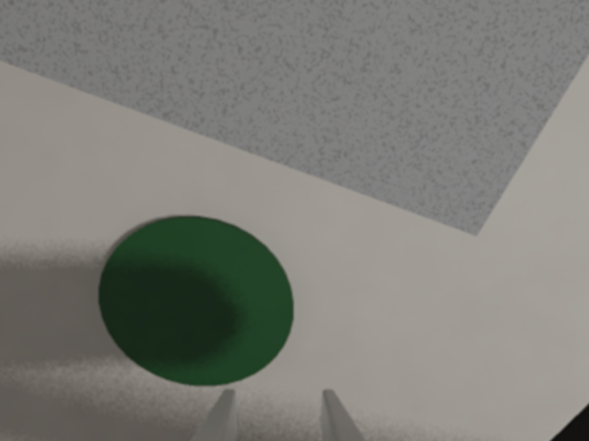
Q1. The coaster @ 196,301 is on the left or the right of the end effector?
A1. Hmm, left.

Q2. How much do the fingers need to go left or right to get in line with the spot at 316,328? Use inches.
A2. 0.8 inches to the right or so.

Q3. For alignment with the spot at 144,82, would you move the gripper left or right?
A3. Hmm, left.

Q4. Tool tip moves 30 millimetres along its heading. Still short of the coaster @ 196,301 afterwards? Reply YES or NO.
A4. YES

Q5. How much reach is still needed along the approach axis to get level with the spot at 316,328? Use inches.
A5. That'd be 2.5 inches.

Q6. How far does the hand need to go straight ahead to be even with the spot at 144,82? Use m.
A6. Approx. 0.062 metres.

